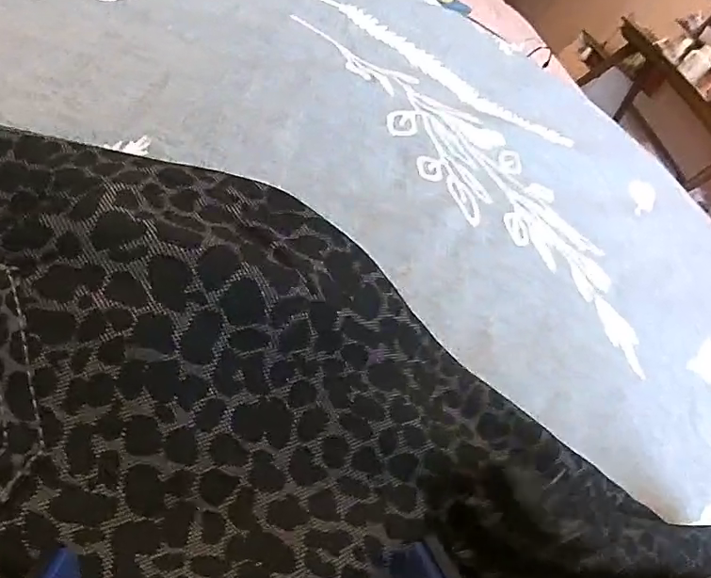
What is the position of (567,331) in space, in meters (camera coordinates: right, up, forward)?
(0.147, -0.024, 0.379)

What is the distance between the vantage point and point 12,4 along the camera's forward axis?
0.25 metres

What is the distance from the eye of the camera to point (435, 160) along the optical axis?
412 mm

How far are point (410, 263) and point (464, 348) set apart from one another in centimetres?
5.3

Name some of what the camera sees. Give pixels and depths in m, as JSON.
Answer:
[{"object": "grey-blue bedspread", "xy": [250, 88], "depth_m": 0.323}]

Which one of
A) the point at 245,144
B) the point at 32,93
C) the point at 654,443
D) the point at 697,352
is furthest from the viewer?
the point at 697,352

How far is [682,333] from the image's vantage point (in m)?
0.55

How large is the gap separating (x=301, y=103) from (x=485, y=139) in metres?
0.22

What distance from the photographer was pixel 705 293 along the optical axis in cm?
70.3

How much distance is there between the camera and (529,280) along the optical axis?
388 millimetres

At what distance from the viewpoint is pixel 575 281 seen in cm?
43.9

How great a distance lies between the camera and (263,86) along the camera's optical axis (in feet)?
1.09

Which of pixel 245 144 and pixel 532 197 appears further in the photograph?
pixel 532 197

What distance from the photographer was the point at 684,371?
0.50 m

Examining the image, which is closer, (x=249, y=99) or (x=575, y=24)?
(x=249, y=99)

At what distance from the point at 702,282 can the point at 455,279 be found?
579mm

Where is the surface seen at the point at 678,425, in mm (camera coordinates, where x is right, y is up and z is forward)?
(276, -98, 421)

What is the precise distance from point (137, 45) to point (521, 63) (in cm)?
55.2
